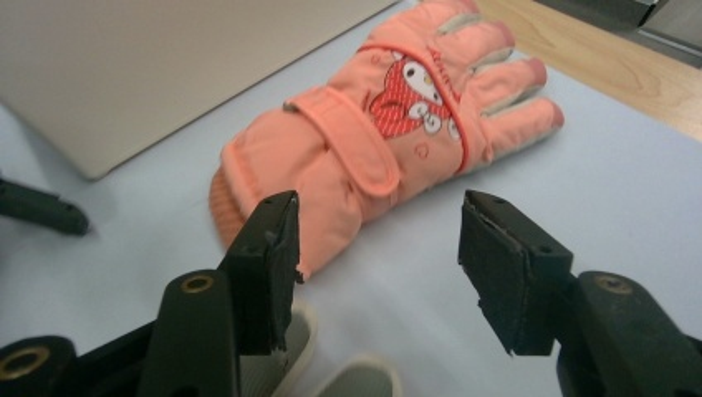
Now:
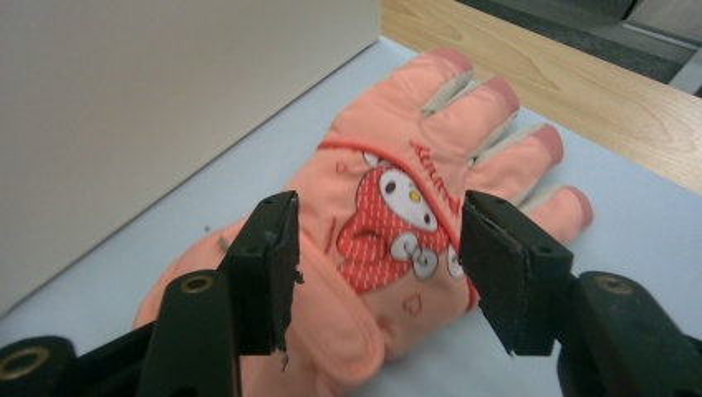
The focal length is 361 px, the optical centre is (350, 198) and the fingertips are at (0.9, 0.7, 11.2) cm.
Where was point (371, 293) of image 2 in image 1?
[393, 138]
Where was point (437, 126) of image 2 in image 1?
[448, 42]
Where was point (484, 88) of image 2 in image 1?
[486, 23]
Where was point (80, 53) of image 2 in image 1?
out of view
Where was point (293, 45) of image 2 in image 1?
out of view
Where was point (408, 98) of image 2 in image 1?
[427, 20]
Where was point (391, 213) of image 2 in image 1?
[409, 89]
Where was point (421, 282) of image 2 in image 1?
[428, 135]
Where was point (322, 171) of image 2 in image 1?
[361, 61]
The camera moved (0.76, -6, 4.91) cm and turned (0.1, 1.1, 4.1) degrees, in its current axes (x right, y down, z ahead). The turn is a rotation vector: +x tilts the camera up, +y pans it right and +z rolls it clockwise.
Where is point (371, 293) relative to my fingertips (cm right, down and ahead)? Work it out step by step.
Same point in image 1: (393, 138)
Lens distortion: small
Without the rotation = (393, 138) rotated by (-0.1, -1.1, -4.1) degrees = (382, 136)
Parallax in y = 136 - 293 = -157 px
Pixels from centre = 136 - 198 = -62 px
Depth = (focal length × move down - pixels from centre × move ahead) / parallax = (361 × (-6) - (-62) × 4.91) / (-157) = (-2166 - (-304.42)) / (-157) = -1861.58 / (-157) = 11.9 cm
Right of the camera = (x - centre x) × depth / focal length = (371 - 350) × 11.9 / 361 = 0.7 cm
Down from the camera = (y - centre y) × depth / focal length = (293 - 198) × 11.9 / 361 = 3.1 cm
Offset = (right, down, depth) - fingertips = (0.7, 3.1, 11.9) - (0.9, 0.7, 11.2) = (-0.2, 2.4, 0.7) cm
Would the fingertips close on that exact spot? no
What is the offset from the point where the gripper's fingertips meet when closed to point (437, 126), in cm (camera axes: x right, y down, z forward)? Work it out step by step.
Same point in image 1: (448, 42)
Lens distortion: small
Without the rotation = (448, 42) rotated by (-0.1, -1.1, -4.1) degrees = (429, 37)
Parallax in y = 37 - 126 = -89 px
Pixels from centre = 37 - 198 = -161 px
Depth = (focal length × move down - pixels from centre × move ahead) / parallax = (361 × (-6) - (-161) × 4.91) / (-89) = (-2166 - (-790.51)) / (-89) = -1375.49 / (-89) = 15.5 cm
Right of the camera = (x - centre x) × depth / focal length = (437 - 350) × 15.5 / 361 = 3.7 cm
Down from the camera = (y - centre y) × depth / focal length = (126 - 198) × 15.5 / 361 = -3.1 cm
Offset = (right, down, depth) - fingertips = (3.7, -3.1, 15.5) - (0.9, 0.7, 11.2) = (2.8, -3.8, 4.3) cm
Would the fingertips close on that exact spot? no
